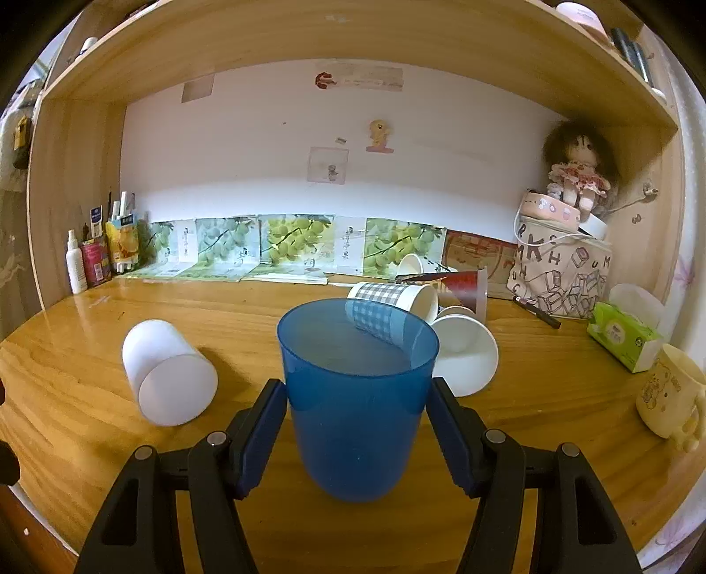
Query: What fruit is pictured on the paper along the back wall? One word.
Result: Grapes
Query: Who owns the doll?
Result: Can't tell from the photo.
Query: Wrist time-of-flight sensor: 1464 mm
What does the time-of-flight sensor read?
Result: 1464 mm
Query: How far off is the blue plastic cup at pixel (355,398) from the patterned bag at pixel (558,278) (cm)?
Result: 46.9
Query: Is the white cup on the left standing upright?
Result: No, it's on its side.
